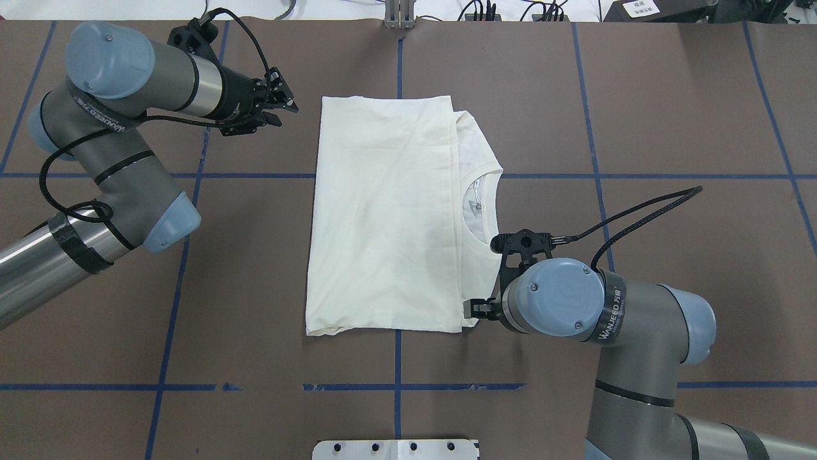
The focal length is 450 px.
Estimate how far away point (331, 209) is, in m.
0.86
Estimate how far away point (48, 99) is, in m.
0.50
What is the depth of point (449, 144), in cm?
91.5
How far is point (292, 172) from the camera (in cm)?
89.9
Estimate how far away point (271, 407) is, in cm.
74.2
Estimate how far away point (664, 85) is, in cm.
98.4
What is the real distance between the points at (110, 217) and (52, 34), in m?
0.81
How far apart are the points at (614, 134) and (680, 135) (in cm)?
13.9
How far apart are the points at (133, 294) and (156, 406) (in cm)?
20.6
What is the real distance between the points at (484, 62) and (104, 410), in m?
0.99
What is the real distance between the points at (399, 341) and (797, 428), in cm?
67.5
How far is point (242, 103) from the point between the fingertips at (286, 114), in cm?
15.1
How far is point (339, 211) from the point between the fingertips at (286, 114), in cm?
20.1
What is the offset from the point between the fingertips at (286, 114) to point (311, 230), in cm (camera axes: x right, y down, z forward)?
2.2, 20.0, 9.0
